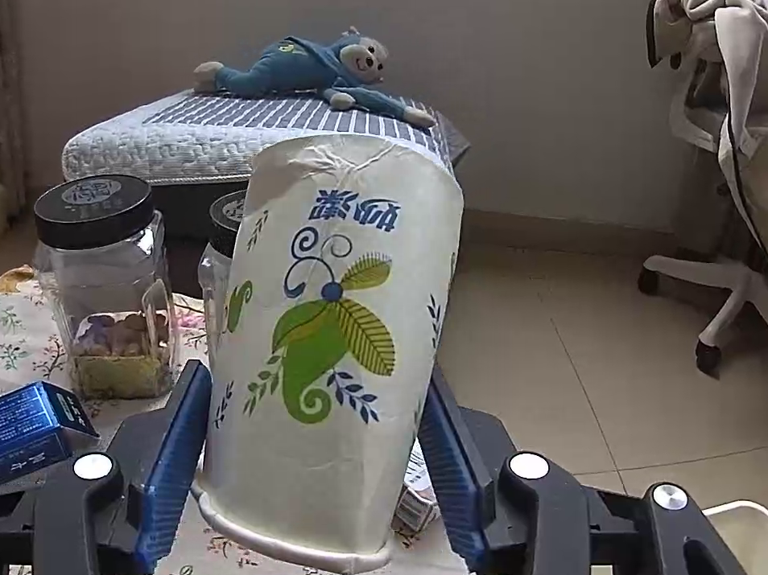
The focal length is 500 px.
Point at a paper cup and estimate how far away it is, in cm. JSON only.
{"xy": [352, 223], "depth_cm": 9.0}
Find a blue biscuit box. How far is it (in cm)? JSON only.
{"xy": [25, 430], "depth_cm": 28.6}
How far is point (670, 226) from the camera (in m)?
1.212
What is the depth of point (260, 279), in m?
0.094
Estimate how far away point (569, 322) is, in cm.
95.2
